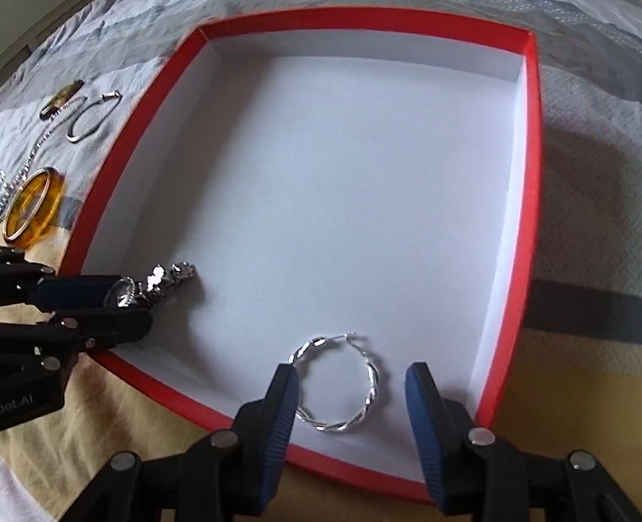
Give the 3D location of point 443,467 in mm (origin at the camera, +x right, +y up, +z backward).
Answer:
(27, -46, -64)

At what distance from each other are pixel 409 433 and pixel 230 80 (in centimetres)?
23.2

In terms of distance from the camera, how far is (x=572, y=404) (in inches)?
3.88

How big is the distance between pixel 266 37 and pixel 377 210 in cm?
14.1

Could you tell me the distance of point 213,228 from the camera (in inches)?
6.74

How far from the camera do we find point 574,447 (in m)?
0.090

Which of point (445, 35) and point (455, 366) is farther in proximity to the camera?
point (445, 35)

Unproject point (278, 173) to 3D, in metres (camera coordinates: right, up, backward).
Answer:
(-0.022, 0.045, -0.176)

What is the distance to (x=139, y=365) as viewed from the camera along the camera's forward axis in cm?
13.7

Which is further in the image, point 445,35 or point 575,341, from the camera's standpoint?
point 445,35

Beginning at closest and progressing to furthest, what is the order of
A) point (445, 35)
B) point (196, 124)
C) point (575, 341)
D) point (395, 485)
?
point (395, 485), point (575, 341), point (445, 35), point (196, 124)

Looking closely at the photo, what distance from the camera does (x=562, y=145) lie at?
0.154 metres

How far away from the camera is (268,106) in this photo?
19.5 centimetres

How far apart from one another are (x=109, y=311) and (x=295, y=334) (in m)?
0.085

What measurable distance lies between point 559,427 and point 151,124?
0.258 m

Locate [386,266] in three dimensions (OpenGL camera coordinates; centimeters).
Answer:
(2.7, -0.2, -14.3)

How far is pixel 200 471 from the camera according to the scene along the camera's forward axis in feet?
0.205

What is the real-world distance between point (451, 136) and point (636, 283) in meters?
0.118

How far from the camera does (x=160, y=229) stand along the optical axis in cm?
18.0

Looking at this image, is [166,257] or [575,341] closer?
[575,341]

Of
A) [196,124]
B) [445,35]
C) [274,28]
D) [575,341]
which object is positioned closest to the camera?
[575,341]

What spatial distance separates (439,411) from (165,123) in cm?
21.4

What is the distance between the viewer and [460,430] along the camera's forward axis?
0.074 metres
